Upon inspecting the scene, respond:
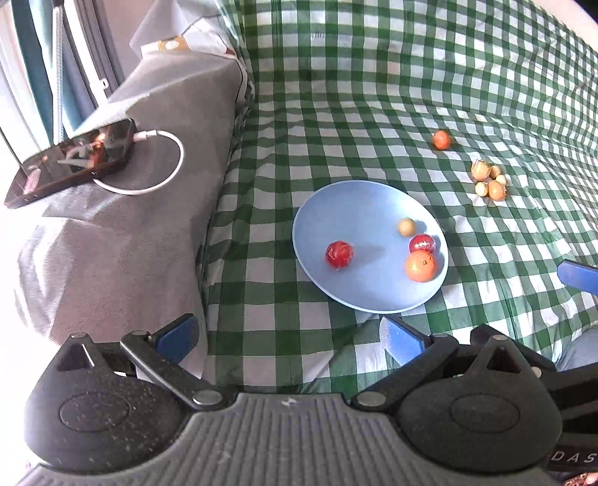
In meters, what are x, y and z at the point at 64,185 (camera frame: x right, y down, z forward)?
(-0.197, -0.055, 0.177)

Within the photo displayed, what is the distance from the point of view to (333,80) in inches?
21.21

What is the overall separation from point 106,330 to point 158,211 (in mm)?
108

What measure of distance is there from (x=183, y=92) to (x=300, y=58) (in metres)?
0.341

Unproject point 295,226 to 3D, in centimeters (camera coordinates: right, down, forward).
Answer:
(0.4, -2.6, 31.9)

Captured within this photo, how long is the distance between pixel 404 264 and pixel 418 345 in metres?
0.226

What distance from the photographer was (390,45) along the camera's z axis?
474mm

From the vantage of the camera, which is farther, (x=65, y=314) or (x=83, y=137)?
(x=83, y=137)

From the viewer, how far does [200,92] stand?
12.35 inches

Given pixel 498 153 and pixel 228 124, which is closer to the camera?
pixel 228 124

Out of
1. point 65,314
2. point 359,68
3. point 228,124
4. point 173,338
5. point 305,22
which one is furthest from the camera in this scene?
point 359,68

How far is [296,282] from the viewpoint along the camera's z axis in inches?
12.04

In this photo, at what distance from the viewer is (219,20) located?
426mm

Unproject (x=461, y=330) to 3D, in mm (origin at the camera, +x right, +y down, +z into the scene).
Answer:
(196, 94, 268)

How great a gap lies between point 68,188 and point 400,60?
0.667m

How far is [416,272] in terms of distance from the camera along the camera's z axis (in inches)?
11.42

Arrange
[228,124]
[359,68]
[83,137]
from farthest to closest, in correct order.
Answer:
[359,68] → [228,124] → [83,137]

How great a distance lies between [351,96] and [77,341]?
0.646 meters

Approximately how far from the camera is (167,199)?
0.227 metres

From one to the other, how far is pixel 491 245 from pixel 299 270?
290 millimetres

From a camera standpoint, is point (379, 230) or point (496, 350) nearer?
point (496, 350)

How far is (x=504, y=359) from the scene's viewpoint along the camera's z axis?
7.1cm

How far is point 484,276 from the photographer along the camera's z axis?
0.306 meters
